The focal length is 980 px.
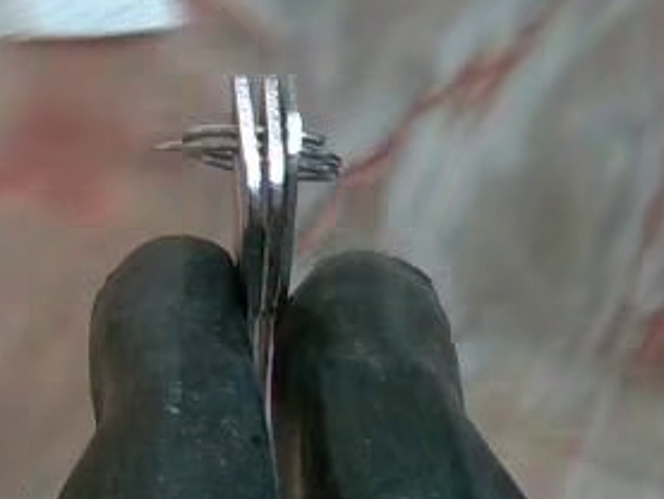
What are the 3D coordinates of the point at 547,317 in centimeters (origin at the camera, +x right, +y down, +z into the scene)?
(8.5, 2.8, 40.8)

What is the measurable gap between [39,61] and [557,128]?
23.1 centimetres

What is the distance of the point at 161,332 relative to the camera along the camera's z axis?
0.268 feet

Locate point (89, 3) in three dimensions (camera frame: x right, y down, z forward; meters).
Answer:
(-0.043, -0.043, 0.170)

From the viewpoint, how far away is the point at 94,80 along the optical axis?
176 mm

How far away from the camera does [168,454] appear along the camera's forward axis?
0.063 metres

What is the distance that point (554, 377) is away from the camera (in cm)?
44.0

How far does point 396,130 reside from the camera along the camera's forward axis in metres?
0.269

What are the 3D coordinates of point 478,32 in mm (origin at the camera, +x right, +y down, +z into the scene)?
(41, -62, 290)

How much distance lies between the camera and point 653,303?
53.5cm

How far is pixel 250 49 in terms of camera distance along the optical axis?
21.0cm

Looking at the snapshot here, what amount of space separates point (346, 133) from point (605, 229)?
0.707ft

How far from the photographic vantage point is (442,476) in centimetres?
6.5

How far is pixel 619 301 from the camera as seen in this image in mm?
481

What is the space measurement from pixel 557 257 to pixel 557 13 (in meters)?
0.106
